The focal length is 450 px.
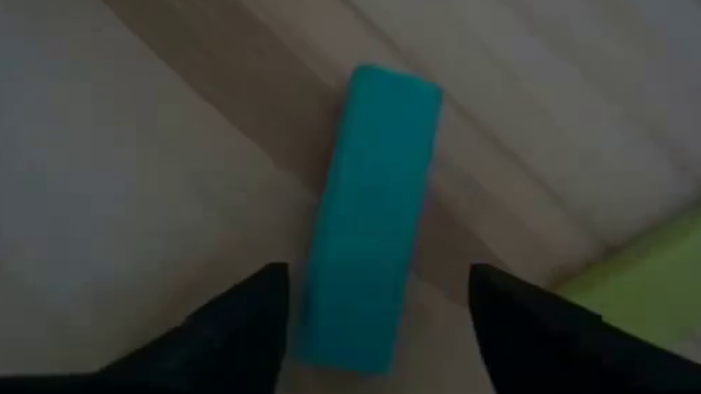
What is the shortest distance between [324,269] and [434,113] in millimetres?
48

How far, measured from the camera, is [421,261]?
127 millimetres

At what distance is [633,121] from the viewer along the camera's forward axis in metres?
0.14

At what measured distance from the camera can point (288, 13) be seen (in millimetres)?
130

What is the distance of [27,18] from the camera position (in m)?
0.12

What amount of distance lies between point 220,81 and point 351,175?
0.05m

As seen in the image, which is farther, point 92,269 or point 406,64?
point 406,64

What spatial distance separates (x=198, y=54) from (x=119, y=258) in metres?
0.06

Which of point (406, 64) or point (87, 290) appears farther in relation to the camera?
point (406, 64)

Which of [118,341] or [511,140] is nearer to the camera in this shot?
[118,341]

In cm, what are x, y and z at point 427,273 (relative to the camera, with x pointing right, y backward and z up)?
(2.2, -12.7, -2.2)

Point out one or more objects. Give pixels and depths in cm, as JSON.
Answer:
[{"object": "cyan block", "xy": [369, 215], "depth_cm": 11.0}, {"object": "yellow-green block", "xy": [682, 249], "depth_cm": 12.7}]

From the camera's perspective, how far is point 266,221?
0.398 ft

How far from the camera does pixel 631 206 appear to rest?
141mm

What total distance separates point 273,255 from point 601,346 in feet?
0.26

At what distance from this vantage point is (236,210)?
0.12 meters

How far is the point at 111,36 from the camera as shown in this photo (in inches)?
4.73

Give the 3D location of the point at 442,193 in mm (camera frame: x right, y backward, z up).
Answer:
(26, -131, 1)
